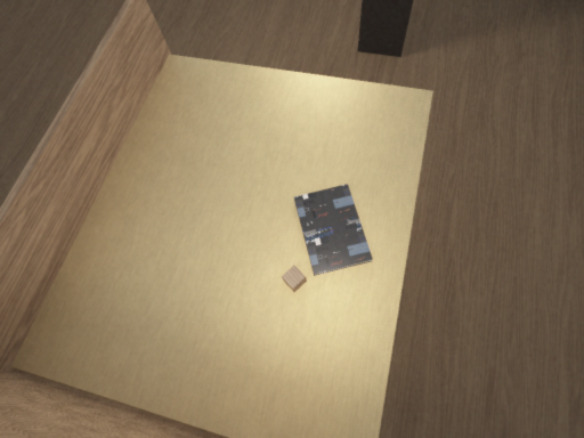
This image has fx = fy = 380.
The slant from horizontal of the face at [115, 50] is 90°.
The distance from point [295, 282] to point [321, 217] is 18.0 cm.
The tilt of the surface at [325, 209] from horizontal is 0°.
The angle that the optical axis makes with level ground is 66°.
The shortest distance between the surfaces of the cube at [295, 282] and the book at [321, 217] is 2.1 cm.
